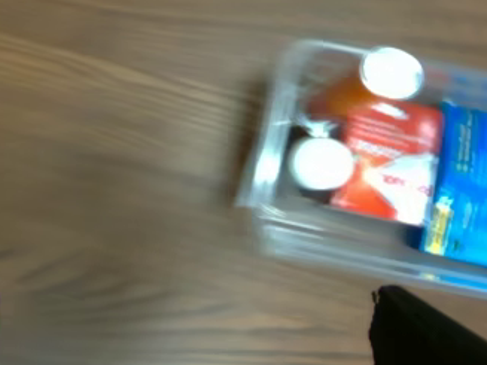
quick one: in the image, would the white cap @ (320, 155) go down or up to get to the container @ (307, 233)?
down
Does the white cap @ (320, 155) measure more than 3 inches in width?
no
